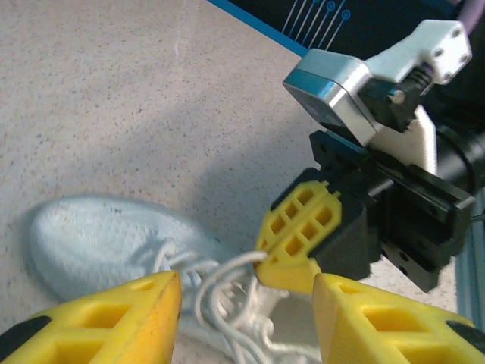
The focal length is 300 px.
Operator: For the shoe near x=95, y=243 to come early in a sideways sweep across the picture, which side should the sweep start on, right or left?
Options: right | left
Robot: left
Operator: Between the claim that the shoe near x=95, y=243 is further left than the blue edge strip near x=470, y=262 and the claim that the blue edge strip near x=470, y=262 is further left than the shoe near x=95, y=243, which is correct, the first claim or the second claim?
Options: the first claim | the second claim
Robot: the first claim
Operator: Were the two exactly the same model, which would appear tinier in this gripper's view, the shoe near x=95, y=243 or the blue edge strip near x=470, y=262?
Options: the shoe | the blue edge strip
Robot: the blue edge strip
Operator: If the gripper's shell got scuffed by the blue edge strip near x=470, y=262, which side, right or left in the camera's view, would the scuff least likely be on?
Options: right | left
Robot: left
